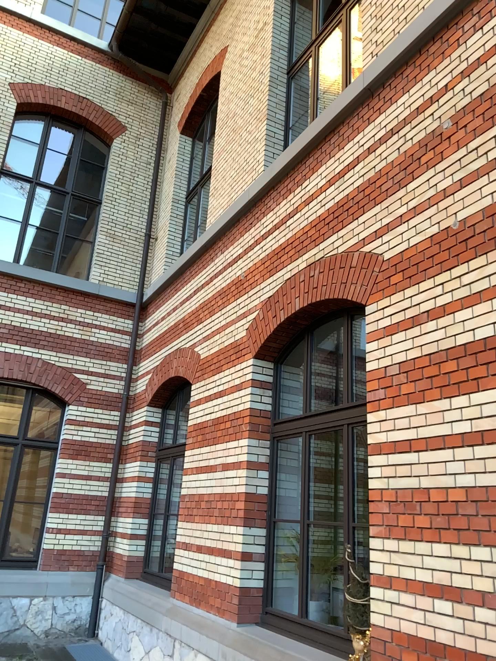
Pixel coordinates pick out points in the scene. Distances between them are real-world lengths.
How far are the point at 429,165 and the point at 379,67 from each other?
117cm

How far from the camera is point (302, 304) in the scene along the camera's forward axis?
480 centimetres

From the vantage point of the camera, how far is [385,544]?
130 inches

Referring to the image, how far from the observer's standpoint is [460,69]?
3590mm

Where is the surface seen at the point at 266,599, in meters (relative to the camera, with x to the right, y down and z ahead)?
(0.16, 2.31, 4.59)

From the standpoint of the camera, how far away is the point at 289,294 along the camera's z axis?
4.92 meters

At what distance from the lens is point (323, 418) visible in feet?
14.9

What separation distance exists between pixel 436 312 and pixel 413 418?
0.66 metres

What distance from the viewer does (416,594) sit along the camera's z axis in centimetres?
300

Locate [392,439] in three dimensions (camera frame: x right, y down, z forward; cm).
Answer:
(91, 72, 344)

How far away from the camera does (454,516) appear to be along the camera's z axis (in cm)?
291

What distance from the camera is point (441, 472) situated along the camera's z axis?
9.99ft

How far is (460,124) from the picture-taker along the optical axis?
3498mm

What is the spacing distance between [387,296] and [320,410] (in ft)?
4.18

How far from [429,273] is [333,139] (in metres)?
1.98

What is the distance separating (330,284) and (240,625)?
3.04m

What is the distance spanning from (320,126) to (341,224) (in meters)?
0.95

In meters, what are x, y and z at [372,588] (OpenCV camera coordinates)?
(0.75, 1.59, 3.29)
